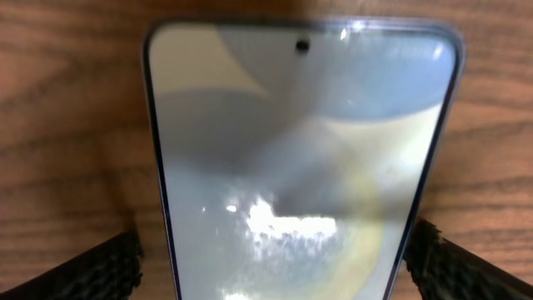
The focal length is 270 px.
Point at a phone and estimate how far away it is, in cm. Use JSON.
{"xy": [298, 107], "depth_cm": 7.0}
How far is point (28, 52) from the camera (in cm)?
6.9
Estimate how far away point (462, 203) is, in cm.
8.8
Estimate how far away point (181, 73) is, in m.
0.07
